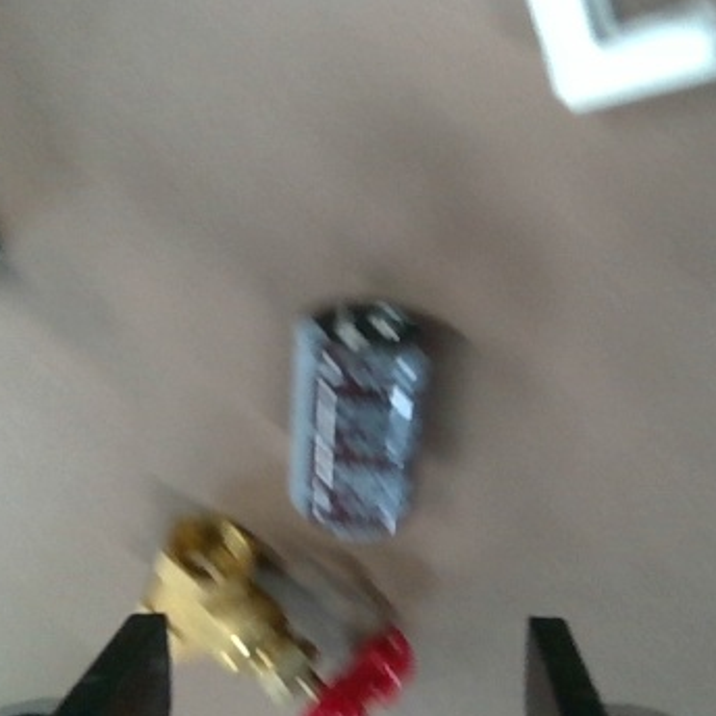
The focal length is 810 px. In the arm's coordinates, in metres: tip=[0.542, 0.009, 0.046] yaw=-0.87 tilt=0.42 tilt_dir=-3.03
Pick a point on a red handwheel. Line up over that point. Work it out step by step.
Red handwheel: pixel (342, 710)
Spot straight below the gripper: (403, 526)
Gap right in the image: about -0.007 m
Gap up in the image: about -0.028 m
Image right, in the arm's axes = (cos(yaw), sin(yaw)) = (cos(-0.87), sin(-0.87)) = (0.645, -0.764)
Image up, in the arm's axes = (-sin(yaw), cos(yaw)) = (0.764, 0.645)
Move = gap right * image right + gap up * image up = -0.007 * (0.645, -0.764) + (-0.028) * (0.764, 0.645) = (-0.026, -0.013) m
Target = tip + move = (0.542, 0.009) + (-0.026, -0.013) = (0.516, -0.004) m
Length of the move = sqrt((-0.026)^2 + (-0.013)^2) = 0.029 m
Lined up before the move (within 0.02 m)? 0.029 >= 0.02, so no
